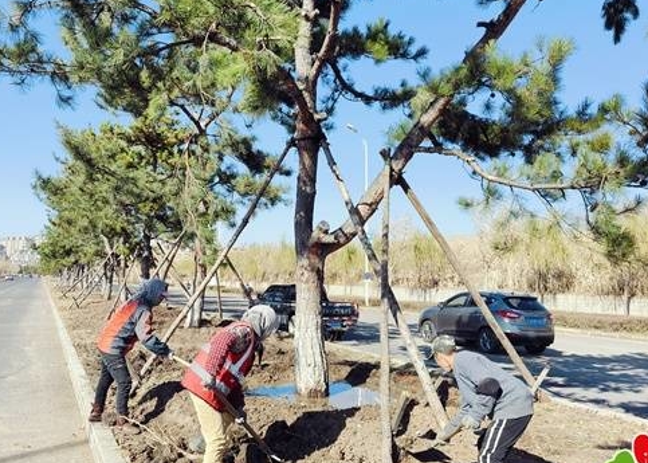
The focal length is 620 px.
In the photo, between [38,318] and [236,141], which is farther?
[38,318]

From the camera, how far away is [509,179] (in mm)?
6027

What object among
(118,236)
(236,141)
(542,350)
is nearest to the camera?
(236,141)

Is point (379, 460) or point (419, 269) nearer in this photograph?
point (379, 460)

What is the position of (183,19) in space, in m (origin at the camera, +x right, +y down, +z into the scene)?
(-1.02, -1.54, 4.50)

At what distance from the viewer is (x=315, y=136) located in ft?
22.0

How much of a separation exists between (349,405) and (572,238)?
2.72 m

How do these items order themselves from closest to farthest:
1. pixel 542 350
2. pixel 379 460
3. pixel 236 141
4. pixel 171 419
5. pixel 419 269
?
pixel 379 460 < pixel 171 419 < pixel 236 141 < pixel 542 350 < pixel 419 269

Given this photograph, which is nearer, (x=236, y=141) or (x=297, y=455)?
(x=297, y=455)

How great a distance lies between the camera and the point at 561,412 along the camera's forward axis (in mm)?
6826

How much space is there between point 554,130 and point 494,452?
3748mm

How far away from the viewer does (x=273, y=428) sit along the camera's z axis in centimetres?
512

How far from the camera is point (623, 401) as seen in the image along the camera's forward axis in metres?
8.87

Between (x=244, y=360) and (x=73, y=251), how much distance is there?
31.0 m

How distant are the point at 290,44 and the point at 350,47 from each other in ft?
10.1

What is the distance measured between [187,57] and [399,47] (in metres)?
2.70

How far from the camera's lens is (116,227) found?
16.8m

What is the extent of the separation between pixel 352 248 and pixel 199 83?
38.1 m

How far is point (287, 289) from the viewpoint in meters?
17.6

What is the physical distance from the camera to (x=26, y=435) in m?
5.92

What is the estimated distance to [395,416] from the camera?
5.31m

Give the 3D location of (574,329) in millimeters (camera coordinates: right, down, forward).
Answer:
(9171, 3591, 22823)

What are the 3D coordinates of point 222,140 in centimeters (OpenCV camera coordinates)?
(-196, -175, 1185)
